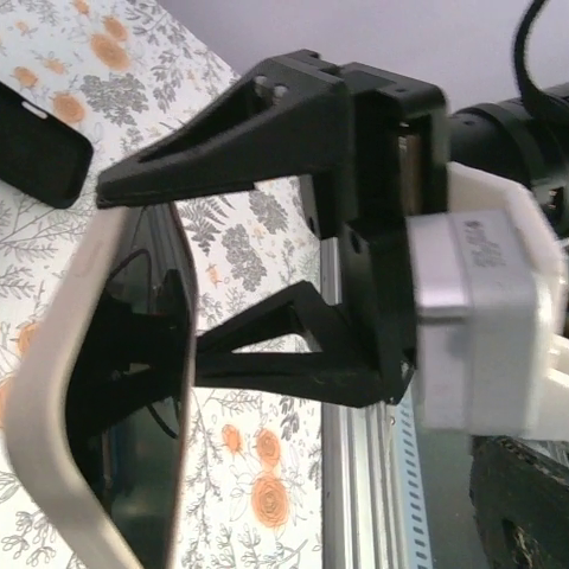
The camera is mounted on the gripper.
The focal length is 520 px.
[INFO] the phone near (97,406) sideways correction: Left: 2.9 cm
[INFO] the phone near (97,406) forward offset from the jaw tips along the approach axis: 2.2 cm
